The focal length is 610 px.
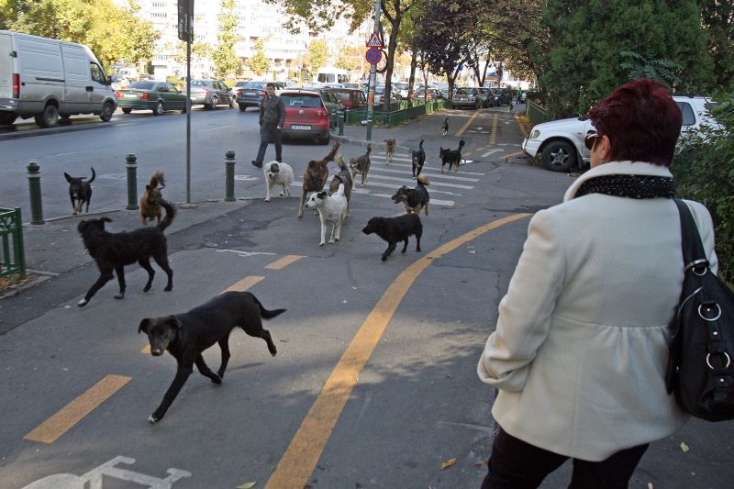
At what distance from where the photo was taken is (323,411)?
4.11 metres

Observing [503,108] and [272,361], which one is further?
[503,108]

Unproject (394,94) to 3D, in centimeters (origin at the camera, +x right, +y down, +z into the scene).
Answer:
(198, -1094, 4459)

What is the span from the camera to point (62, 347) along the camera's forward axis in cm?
502

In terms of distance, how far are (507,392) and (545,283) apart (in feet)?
1.58

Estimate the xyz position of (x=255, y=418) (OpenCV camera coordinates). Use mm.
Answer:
(-735, 1150, 4020)

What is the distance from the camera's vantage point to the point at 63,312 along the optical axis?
228 inches

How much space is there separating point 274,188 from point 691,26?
13.2 m

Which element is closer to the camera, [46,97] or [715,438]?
[715,438]

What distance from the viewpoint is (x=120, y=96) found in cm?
2997

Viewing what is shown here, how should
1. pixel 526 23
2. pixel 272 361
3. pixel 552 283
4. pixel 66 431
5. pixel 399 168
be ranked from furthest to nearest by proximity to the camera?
pixel 526 23
pixel 399 168
pixel 272 361
pixel 66 431
pixel 552 283

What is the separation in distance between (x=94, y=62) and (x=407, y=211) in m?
19.1

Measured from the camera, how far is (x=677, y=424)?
6.82 ft

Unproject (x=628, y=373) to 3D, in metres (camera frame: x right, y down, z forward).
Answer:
(0.84, 0.42, 1.96)

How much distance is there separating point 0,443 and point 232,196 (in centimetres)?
815

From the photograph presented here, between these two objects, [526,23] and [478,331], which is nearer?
[478,331]

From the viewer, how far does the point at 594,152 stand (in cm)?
215

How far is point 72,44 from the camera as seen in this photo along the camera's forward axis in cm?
2252

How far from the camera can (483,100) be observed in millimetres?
53625

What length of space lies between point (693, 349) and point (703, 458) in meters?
2.31

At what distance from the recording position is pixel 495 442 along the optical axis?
2.30m

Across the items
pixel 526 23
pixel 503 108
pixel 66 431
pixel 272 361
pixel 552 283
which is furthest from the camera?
pixel 503 108

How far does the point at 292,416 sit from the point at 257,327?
2.90 ft
